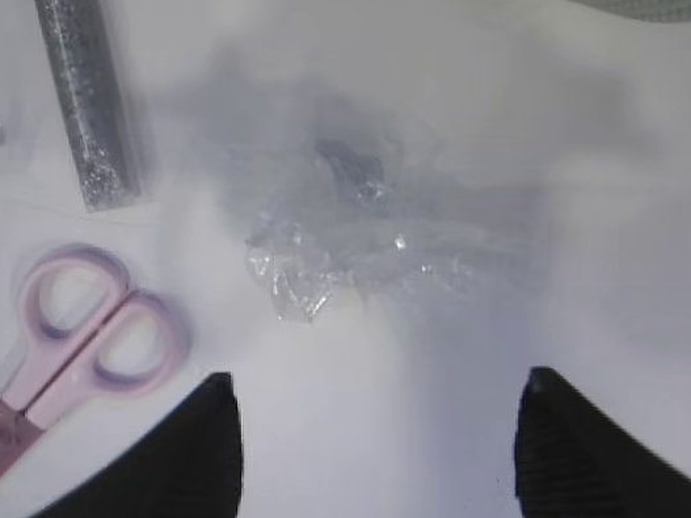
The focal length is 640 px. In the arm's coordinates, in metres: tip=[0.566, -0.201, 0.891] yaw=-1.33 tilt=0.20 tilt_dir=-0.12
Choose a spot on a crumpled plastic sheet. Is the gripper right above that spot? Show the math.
Crumpled plastic sheet: at (361, 245)
Where the gripper would land: (350, 260)
Gap right in the picture ~ 0.003 m
Gap up in the picture ~ 0.005 m
Picture right, in the arm's axes = (cos(yaw), sin(yaw)) = (cos(-1.33), sin(-1.33)) = (0.238, -0.971)
Picture up, in the arm's axes = (-sin(yaw), cos(yaw)) = (0.971, 0.238)
Move = gap right * picture right + gap up * picture up = 0.003 * (0.238, -0.971) + 0.005 * (0.971, 0.238) = (0.006, -0.002) m
New position = tip + move = (0.566, -0.201) + (0.006, -0.002) = (0.572, -0.203) m
Distance to move = sqrt(0.006**2 + (-0.002)**2) = 0.006 m
Lined up (within 0.02 m)? 0.006 < 0.02, so yes
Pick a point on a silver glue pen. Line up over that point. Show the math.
Silver glue pen: at (83, 88)
Where the gripper would land: (350, 260)
Gap right in the picture ~ -0.079 m
Gap up in the picture ~ 0.055 m
Picture right, in the arm's axes = (cos(yaw), sin(yaw)) = (cos(-1.33), sin(-1.33)) = (0.238, -0.971)
Picture up, in the arm's axes = (-sin(yaw), cos(yaw)) = (0.971, 0.238)
Move = gap right * picture right + gap up * picture up = -0.079 * (0.238, -0.971) + 0.055 * (0.971, 0.238) = (0.035, 0.090) m
New position = tip + move = (0.566, -0.201) + (0.035, 0.090) = (0.601, -0.111) m
Distance to move = sqrt(0.035**2 + 0.090**2) = 0.097 m
Lined up before moving (within 0.02 m)? 0.097 >= 0.02, so no
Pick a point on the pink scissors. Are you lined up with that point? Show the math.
Pink scissors: at (72, 352)
Where the gripper would land: (350, 260)
Gap right in the picture ~ -0.089 m
Gap up in the picture ~ -0.027 m
Picture right, in the arm's axes = (cos(yaw), sin(yaw)) = (cos(-1.33), sin(-1.33)) = (0.238, -0.971)
Picture up, in the arm's axes = (-sin(yaw), cos(yaw)) = (0.971, 0.238)
Move = gap right * picture right + gap up * picture up = -0.089 * (0.238, -0.971) + (-0.027) * (0.971, 0.238) = (-0.047, 0.080) m
New position = tip + move = (0.566, -0.201) + (-0.047, 0.080) = (0.519, -0.121) m
Distance to move = sqrt((-0.047)**2 + 0.080**2) = 0.093 m
Lined up (within 0.02 m)? 0.093 >= 0.02, so no
